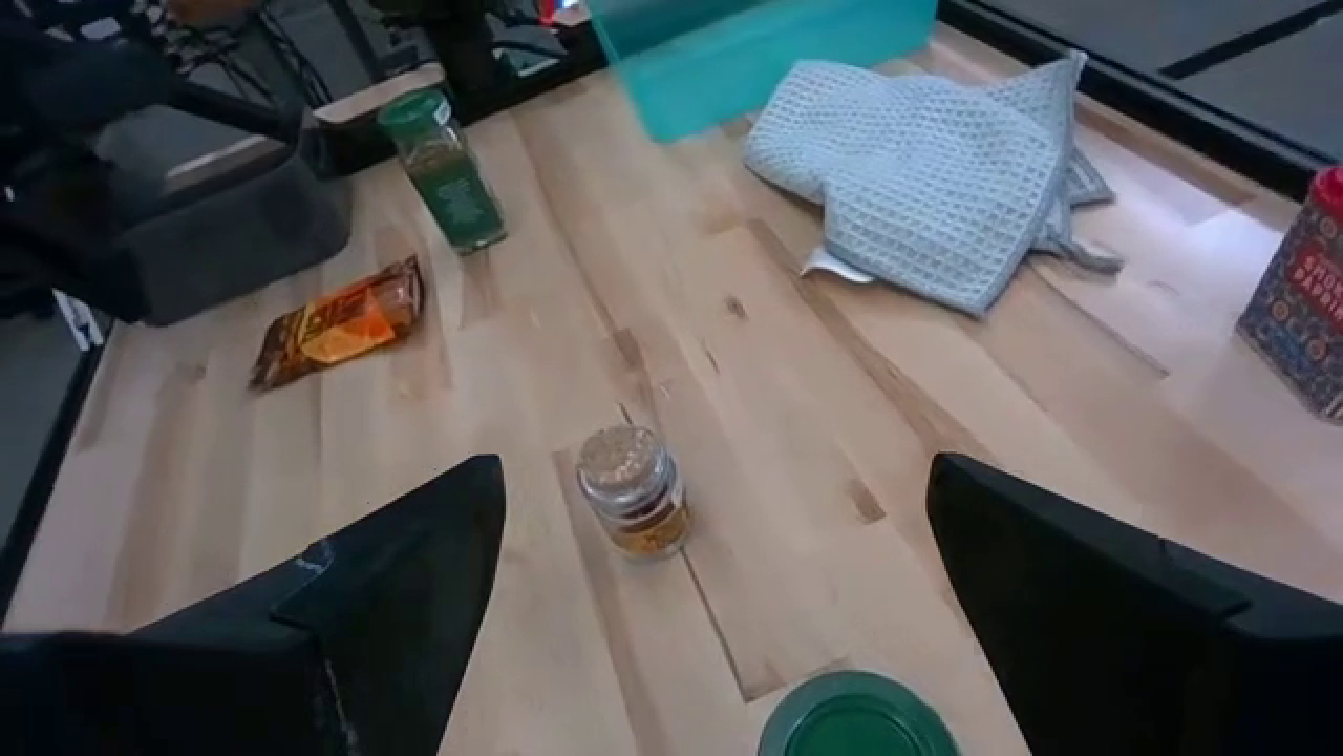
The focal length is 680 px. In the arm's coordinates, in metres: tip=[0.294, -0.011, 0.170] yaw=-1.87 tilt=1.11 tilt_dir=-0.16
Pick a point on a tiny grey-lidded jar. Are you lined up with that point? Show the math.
Tiny grey-lidded jar: at (632, 494)
Spot straight below the gripper: below the picture
Offset right in the picture ≈ -0.064 m
Offset up in the picture ≈ 0.088 m
Picture right, in the arm's axes = (cos(yaw), sin(yaw)) = (cos(-1.87), sin(-1.87)) = (-0.295, -0.956)
Picture up, in the arm's axes = (-sin(yaw), cos(yaw)) = (0.956, -0.295)
Move = offset right × picture right + offset up × picture up = -0.064 × (-0.295, -0.956) + 0.088 × (0.956, -0.295) = (0.103, 0.035) m
Goal = tip + move = (0.294, -0.011) + (0.103, 0.035) = (0.397, 0.024) m
Length of the move = √(0.103² + 0.035²) = 0.109 m
Lined up (within 0.02 m)? 0.109 ≥ 0.02, so no
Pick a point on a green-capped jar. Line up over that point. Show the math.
Green-capped jar: at (850, 721)
Spot straight below the gripper: below the picture
Offset right in the picture ≈ 0.009 m
Offset up in the picture ≈ -0.016 m (measured in the arm's xy plane; from this camera angle, the point appears above the landing spot)
Picture right, in the arm's axes = (cos(yaw), sin(yaw)) = (cos(-1.87), sin(-1.87)) = (-0.295, -0.956)
Picture up, in the arm's axes = (-sin(yaw), cos(yaw)) = (0.956, -0.295)
Move = offset right × picture right + offset up × picture up = 0.009 × (-0.295, -0.956) + (-0.016) × (0.956, -0.295) = (-0.018, -0.004) m
Goal = tip + move = (0.294, -0.011) + (-0.018, -0.004) = (0.276, -0.015) m
Length of the move = √((-0.018)² + (-0.004)²) = 0.018 m
Lined up to begin with (within 0.02 m)? 0.018 < 0.02, so yes
